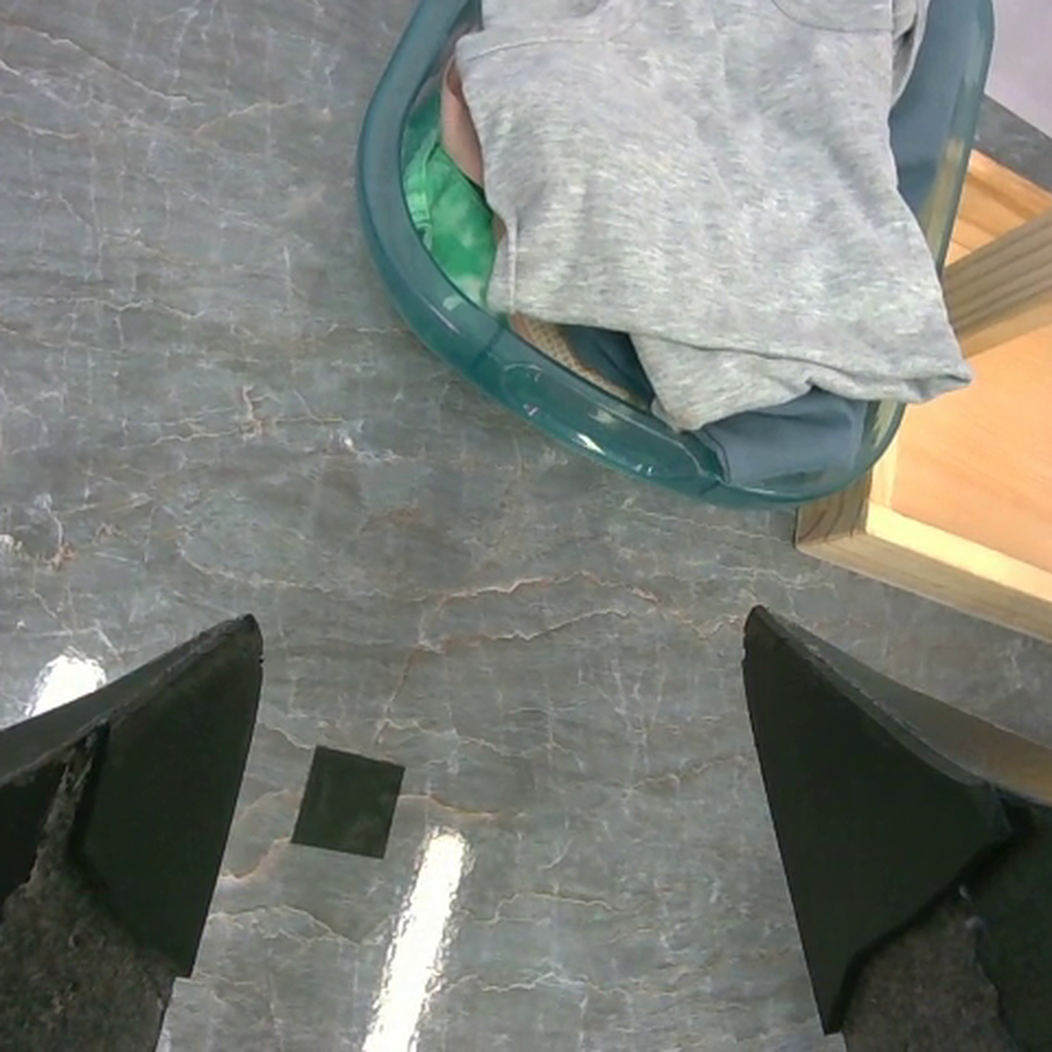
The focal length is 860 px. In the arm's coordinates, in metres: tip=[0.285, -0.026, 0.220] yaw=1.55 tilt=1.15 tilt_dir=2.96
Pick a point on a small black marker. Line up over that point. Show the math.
Small black marker: pixel (347, 801)
Going straight down, the gripper lands at: (324, 693)
Error right in the image ≈ 0.011 m
Error up in the image ≈ -0.042 m
Image right, in the arm's axes = (cos(yaw), sin(yaw)) = (cos(1.55), sin(1.55)) = (0.021, 1.000)
Image up, in the arm's axes = (-sin(yaw), cos(yaw)) = (-1.000, 0.021)
Move = error right × image right + error up × image up = 0.011 × (0.021, 1.000) + (-0.042) × (-1.000, 0.021) = (0.042, 0.010) m
Goal = tip + move = (0.285, -0.026) + (0.042, 0.010) = (0.327, -0.016) m
Length of the move = √(0.042² + 0.010²) = 0.043 m
Lined up to begin with (within 0.02 m)? 0.043 ≥ 0.02, so no
